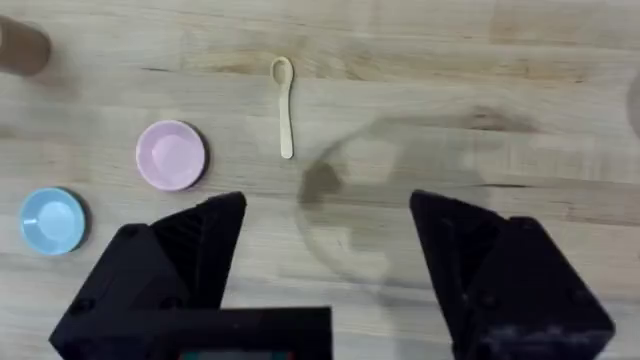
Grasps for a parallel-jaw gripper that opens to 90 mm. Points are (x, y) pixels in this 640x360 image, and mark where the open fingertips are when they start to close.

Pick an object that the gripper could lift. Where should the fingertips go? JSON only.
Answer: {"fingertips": [[173, 116], [175, 195]]}

